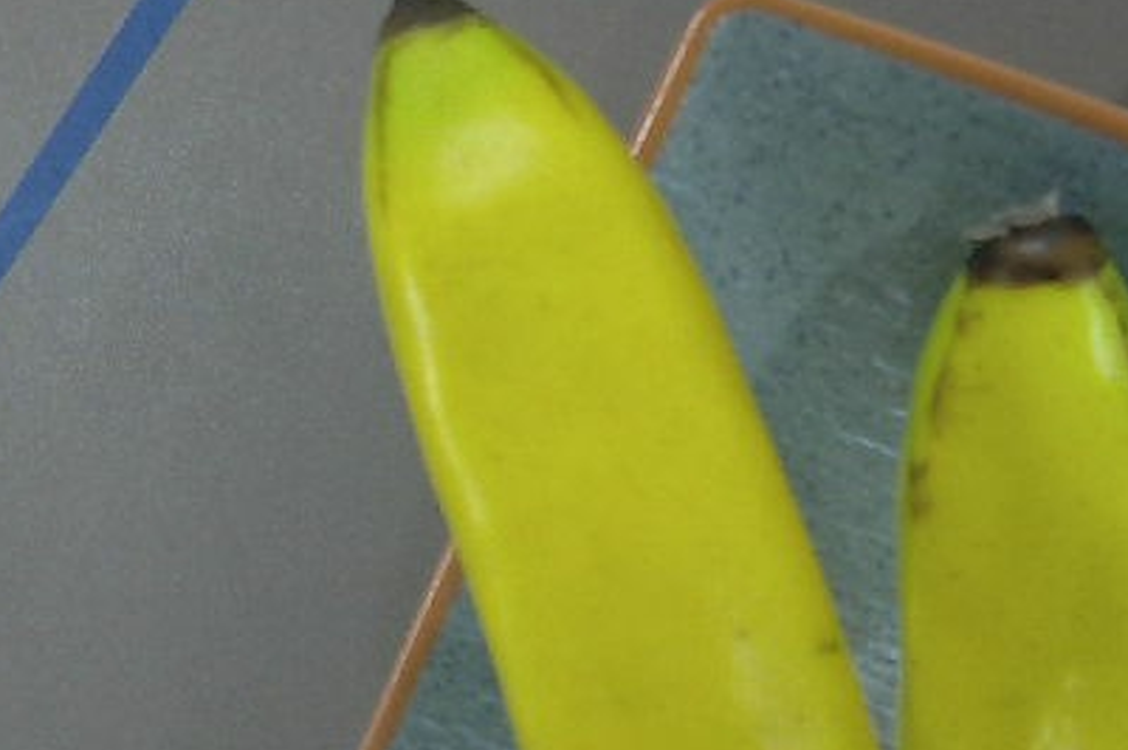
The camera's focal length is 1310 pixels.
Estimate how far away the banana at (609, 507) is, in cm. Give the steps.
Real size ~ 3.4 cm
Edge pixels: (457, 548), (779, 462)
Size in the image = sqrt((779 - 457)**2 + (548 - 462)**2) = 333 px
Distance from the camera = focal length * real size / size in the image = 1310 * 3.4 / 333 = 13.4 cm
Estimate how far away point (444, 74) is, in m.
0.142
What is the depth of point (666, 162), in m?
0.177
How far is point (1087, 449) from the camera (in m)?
0.153
